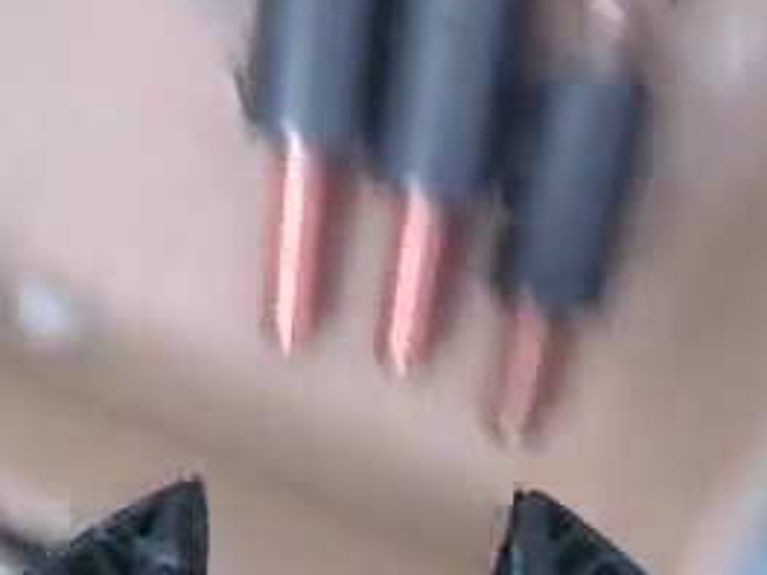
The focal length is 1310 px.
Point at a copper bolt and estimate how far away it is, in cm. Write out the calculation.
Location: (532, 360)
Opposite edges: (514, 446), (544, 309)
Apparent size = √((544 - 514)² + (446 - 309)²) = 140 px
Actual size ≈ 2.2 cm
Distance = focal length × actual size / apparent size = 1310 × 2.2 / 140 = 20.6 cm
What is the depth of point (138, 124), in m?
0.197
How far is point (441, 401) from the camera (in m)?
0.204
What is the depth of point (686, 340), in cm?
20.3
